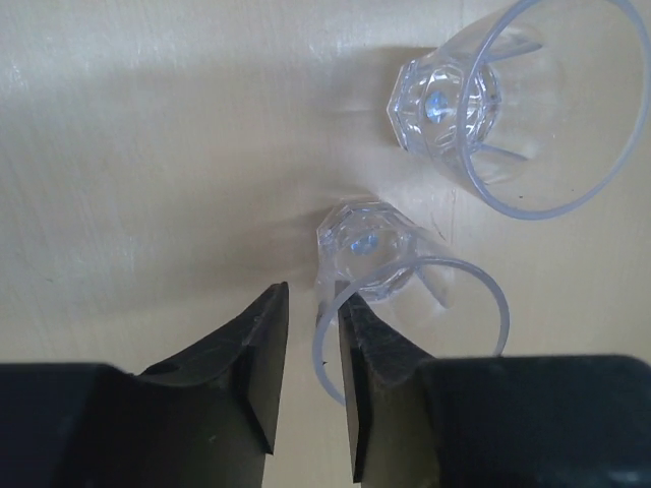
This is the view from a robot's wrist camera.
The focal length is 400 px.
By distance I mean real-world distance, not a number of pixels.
the spot at pixel (80,51) distance from the spot at pixel (590,289): 282 millimeters.
the spot at pixel (595,22) observed depth: 181 millimeters.
the spot at pixel (590,289) depth (from camera): 240 millimeters.
depth to the spot at pixel (148,138): 152 millimeters.
the spot at pixel (606,37) or the spot at pixel (248,19) in front: The spot at pixel (248,19).
the spot at pixel (80,51) distance from lens: 137 millimeters.
camera range to the spot at pixel (575,136): 199 millimeters.
